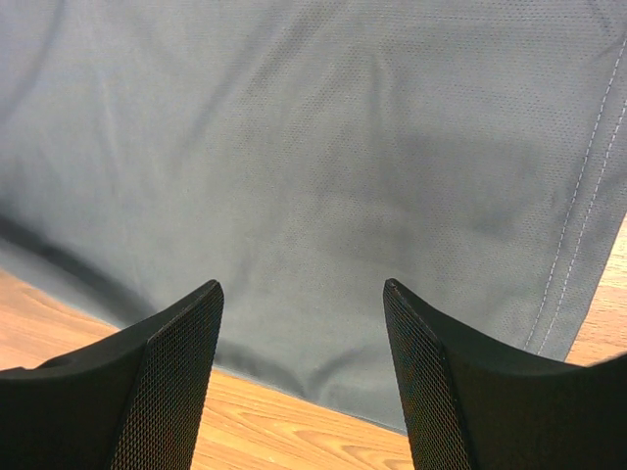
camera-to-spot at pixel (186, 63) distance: 0.191 metres
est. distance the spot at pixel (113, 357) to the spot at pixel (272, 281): 0.151 metres
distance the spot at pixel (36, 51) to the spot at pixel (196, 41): 0.112 metres
